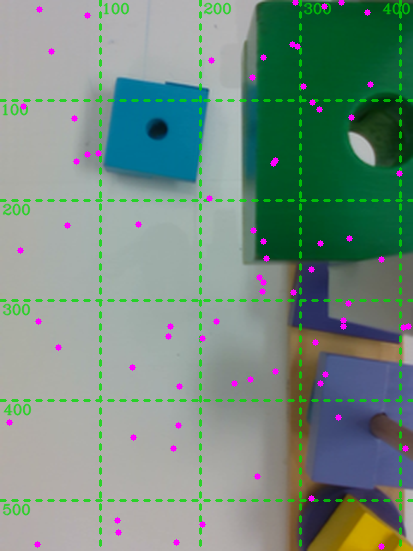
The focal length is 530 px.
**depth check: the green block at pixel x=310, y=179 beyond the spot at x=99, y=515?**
no

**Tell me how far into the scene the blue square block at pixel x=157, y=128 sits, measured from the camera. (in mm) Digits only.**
404

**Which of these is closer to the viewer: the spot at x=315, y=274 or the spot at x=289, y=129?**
spot at x=289, y=129

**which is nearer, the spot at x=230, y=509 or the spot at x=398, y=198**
spot at x=398, y=198

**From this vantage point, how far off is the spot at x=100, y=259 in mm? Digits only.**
413

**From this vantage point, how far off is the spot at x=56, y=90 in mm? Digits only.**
418

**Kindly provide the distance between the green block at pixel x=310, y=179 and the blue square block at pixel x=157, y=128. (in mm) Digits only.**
316

